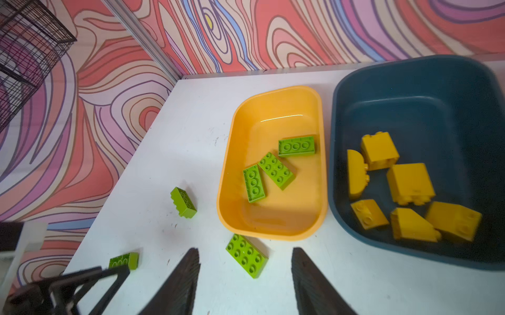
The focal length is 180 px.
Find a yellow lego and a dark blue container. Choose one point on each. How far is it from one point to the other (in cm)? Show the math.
Yellow lego: at (379, 151), depth ≈ 24.6 cm
Dark blue container: at (432, 100), depth ≈ 27.0 cm
Difference in the image plane ≈ 12.4 cm
Depth difference = 27.0 − 24.6 = 2.4 cm
Straight-line distance = √(difference in the image plane² + depth difference²) = √(12.4² + 2.4²) = 12.6 cm
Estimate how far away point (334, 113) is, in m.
0.264
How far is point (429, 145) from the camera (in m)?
0.251
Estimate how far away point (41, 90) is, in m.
0.434
